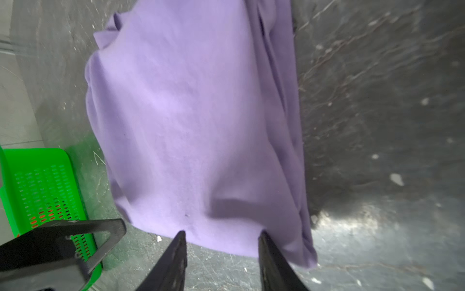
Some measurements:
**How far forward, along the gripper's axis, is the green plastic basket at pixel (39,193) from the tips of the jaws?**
184 mm

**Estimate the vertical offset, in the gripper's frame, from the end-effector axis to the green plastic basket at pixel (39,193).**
down: 131 mm

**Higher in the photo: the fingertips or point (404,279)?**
the fingertips

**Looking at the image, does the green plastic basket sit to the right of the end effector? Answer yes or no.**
no

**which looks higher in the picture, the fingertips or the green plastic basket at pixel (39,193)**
the green plastic basket at pixel (39,193)

